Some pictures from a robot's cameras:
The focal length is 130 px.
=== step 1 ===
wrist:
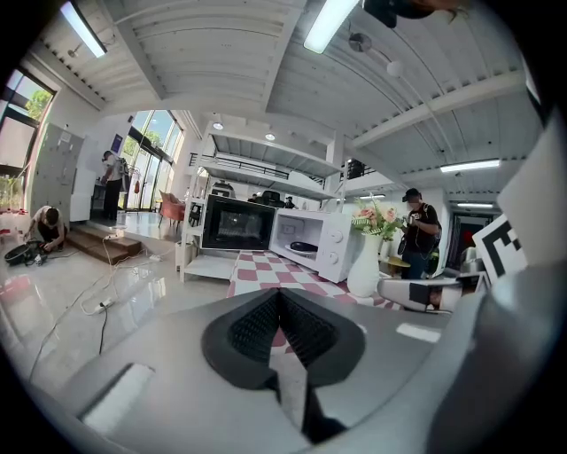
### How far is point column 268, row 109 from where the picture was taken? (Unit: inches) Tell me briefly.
About 75.1 in from the camera.

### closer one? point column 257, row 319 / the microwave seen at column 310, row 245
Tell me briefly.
Point column 257, row 319, it seems.

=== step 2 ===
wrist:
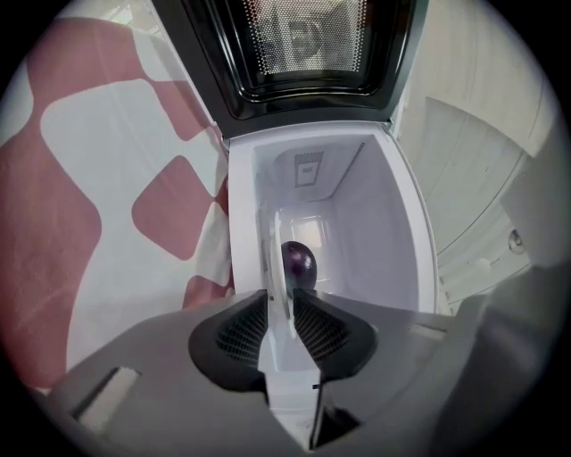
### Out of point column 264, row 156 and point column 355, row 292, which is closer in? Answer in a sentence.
Pretty sure it's point column 264, row 156.

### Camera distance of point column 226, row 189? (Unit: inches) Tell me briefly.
About 7.1 in from the camera.

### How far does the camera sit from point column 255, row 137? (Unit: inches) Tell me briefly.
6.3 in.

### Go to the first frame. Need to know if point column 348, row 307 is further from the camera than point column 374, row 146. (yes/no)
no

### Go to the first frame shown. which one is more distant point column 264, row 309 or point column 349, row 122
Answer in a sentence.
The farther one is point column 349, row 122.

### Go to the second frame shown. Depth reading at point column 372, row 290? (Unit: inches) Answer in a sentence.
Point column 372, row 290 sits about 8.4 in away.

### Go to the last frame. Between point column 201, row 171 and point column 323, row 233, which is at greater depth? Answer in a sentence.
The more distant is point column 323, row 233.

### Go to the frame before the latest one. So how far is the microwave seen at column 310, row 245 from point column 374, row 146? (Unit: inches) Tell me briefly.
About 123.8 in.

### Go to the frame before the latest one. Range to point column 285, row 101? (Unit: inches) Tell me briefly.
Approximately 69.8 in.

